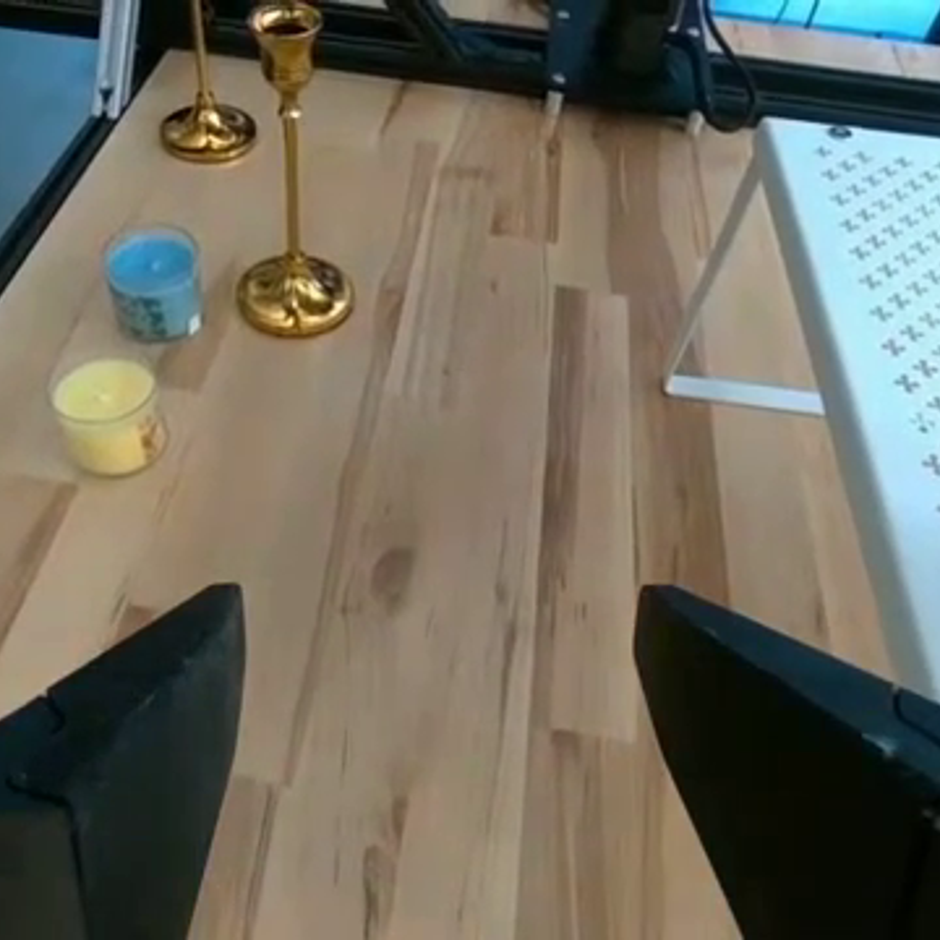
<question>Ignoring left-right and up-down, how far ahead of the fingers along the tool axis is the tall brass candle stick holder at column 293, row 285?</question>
<answer>Approx. 390 millimeters</answer>
<question>What's the planar correction from the current tool axis to the small blue candle at column 155, row 251?</question>
<answer>132 millimeters to the left, 6 millimeters up</answer>
<question>Left or right of the claw is the tall brass candle stick holder at column 293, row 285?</question>
<answer>Left</answer>
<question>From this vantage point, how far off is the small blue candle at column 155, row 251?</question>
<answer>Approx. 460 millimeters</answer>
